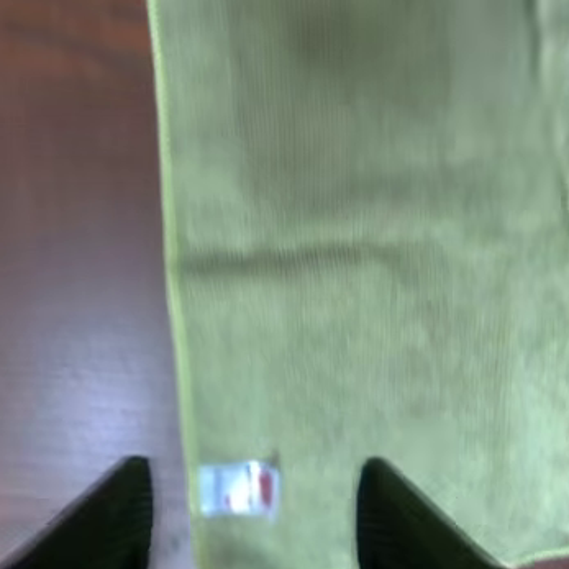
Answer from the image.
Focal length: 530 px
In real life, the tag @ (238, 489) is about 3.5 centimeters long.
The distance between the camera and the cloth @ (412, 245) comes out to 21.3 centimeters.
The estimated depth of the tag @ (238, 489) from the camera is 23.1 centimeters.
